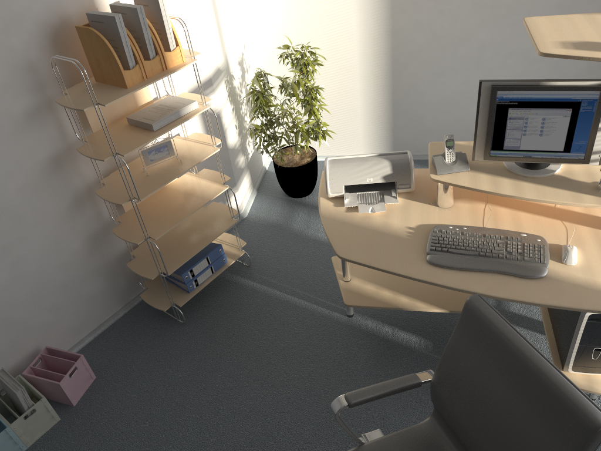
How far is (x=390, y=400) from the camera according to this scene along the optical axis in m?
2.49

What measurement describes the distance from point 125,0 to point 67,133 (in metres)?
0.72

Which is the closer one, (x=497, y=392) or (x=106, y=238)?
(x=497, y=392)

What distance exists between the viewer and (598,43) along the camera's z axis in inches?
73.5

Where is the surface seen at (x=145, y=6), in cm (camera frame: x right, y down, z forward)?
(-73, -103, 243)

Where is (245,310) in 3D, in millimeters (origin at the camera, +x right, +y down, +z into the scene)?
(-325, 502, 3080)

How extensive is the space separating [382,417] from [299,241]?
141 cm

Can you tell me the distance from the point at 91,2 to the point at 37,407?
1.95 m

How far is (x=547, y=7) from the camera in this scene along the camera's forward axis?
334cm

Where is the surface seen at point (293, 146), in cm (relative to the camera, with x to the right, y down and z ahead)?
(-6, -60, 396)

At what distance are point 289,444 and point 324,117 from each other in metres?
2.55

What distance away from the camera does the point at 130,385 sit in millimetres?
2748

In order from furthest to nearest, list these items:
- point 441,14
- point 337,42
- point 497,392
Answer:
1. point 337,42
2. point 441,14
3. point 497,392

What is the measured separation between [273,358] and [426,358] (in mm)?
794

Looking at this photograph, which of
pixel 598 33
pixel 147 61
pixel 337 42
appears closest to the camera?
pixel 598 33

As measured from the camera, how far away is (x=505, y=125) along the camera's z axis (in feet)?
7.22

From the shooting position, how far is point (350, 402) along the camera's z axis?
1.62 meters

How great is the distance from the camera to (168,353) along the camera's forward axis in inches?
114

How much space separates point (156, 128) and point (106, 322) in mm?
1276

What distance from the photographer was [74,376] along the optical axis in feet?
8.75

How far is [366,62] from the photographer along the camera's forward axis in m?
3.78

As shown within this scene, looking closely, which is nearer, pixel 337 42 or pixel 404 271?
pixel 404 271

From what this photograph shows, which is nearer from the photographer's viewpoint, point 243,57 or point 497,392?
point 497,392
